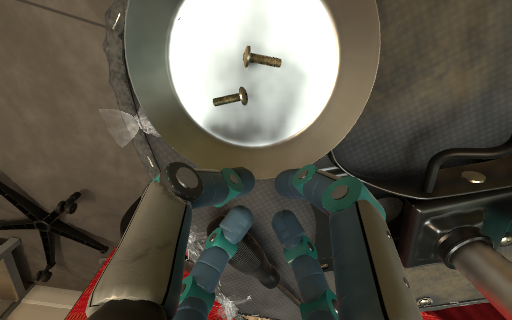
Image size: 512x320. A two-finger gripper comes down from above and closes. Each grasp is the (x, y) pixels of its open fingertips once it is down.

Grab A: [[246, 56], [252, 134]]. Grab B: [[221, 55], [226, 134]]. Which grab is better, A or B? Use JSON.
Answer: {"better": "B", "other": "blocked"}

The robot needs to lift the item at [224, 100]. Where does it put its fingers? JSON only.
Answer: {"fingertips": [[225, 70], [238, 119]]}

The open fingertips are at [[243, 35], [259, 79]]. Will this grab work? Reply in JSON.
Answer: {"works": true}

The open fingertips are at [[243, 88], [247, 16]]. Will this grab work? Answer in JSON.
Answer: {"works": false, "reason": "blocked"}

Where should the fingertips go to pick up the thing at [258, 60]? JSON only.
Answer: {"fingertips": [[261, 82], [263, 25]]}

